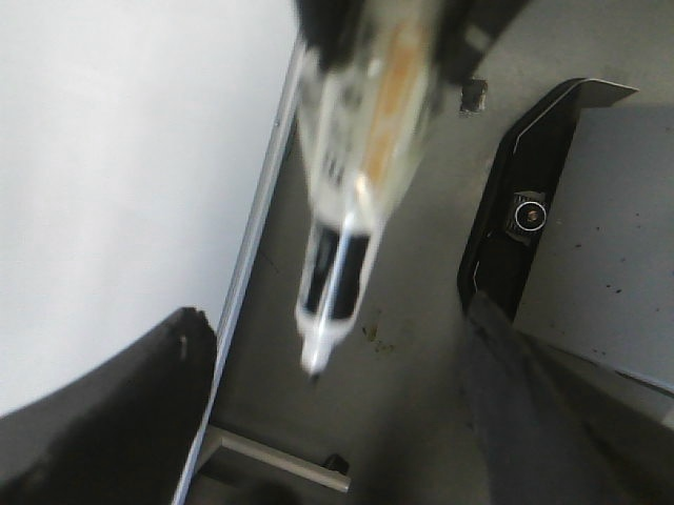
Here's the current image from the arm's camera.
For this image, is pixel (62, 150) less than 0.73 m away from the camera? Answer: Yes.
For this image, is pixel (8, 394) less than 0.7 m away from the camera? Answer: Yes.
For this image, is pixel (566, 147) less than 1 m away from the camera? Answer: Yes.
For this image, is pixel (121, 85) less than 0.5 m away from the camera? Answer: Yes.
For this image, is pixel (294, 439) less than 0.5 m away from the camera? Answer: No.
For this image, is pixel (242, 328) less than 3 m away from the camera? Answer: Yes.
